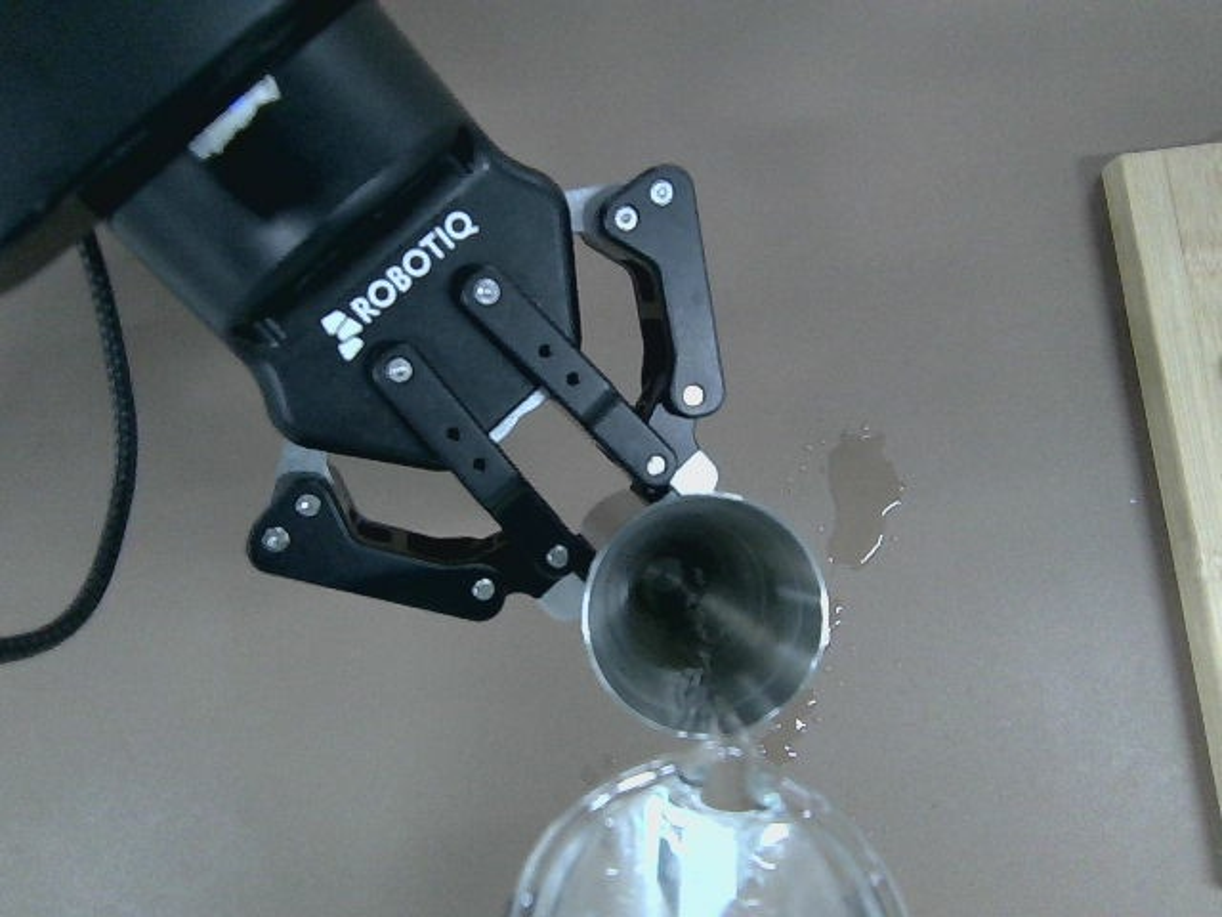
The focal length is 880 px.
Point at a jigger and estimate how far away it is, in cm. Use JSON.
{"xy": [707, 597], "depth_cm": 22.2}
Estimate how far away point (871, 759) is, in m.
0.388
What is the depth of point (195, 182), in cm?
17.1
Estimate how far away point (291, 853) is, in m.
0.385
